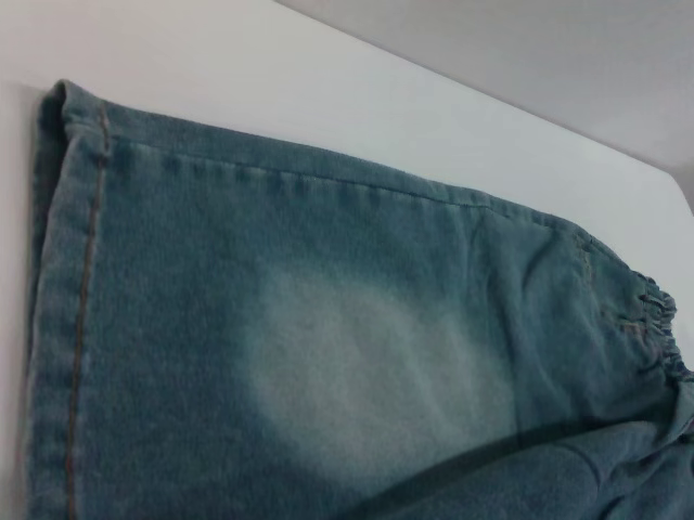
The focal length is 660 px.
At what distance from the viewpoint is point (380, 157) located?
382 mm

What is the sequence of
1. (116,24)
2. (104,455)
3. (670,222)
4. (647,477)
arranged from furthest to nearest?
(670,222)
(647,477)
(116,24)
(104,455)

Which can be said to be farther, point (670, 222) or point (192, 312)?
point (670, 222)

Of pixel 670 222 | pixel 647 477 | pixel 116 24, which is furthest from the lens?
pixel 670 222

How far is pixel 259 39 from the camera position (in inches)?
13.88

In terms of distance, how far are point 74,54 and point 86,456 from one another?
0.523ft

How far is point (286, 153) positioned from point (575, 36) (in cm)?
23.8

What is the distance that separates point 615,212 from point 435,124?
0.238 metres

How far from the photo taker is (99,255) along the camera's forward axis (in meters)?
0.236

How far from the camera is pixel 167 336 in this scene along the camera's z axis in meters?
0.242

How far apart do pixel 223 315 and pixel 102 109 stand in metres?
0.094

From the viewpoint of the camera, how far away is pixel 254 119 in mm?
324

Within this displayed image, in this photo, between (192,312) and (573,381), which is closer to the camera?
(192,312)

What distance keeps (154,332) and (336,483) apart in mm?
95

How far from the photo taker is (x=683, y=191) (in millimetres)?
748

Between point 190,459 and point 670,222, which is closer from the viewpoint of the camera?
point 190,459

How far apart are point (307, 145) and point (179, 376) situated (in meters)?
0.148

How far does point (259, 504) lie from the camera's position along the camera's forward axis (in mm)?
240

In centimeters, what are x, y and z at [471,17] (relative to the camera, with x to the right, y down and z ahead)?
(8.0, -15.0, 40.6)

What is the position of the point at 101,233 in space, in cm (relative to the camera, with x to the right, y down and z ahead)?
(-8.6, -1.1, 24.1)

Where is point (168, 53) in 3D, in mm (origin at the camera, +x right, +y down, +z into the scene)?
(-78, -96, 304)

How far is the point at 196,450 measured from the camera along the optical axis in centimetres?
23.2

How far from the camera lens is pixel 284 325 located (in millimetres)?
281
